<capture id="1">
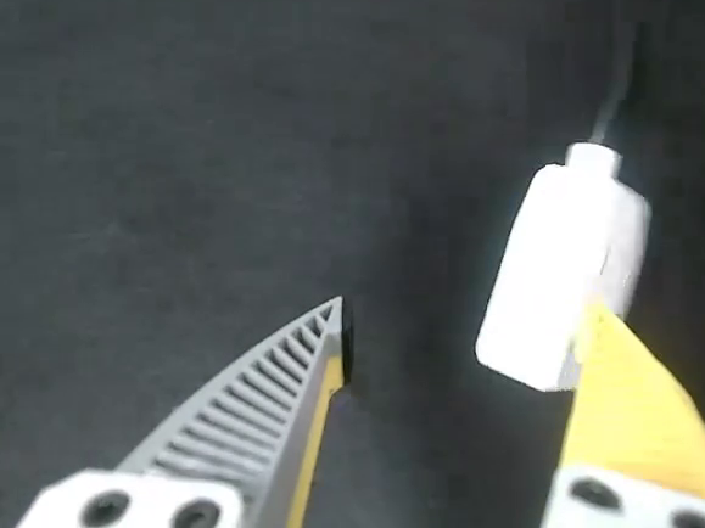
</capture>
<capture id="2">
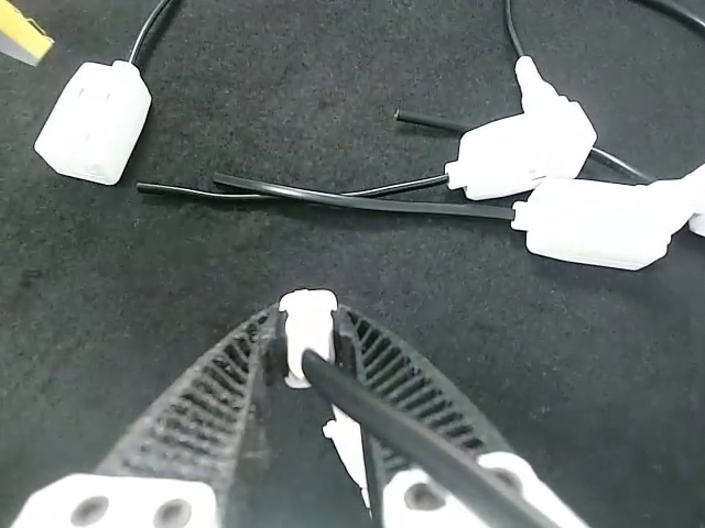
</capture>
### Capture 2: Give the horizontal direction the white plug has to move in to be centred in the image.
Right.

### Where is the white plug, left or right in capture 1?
Right.

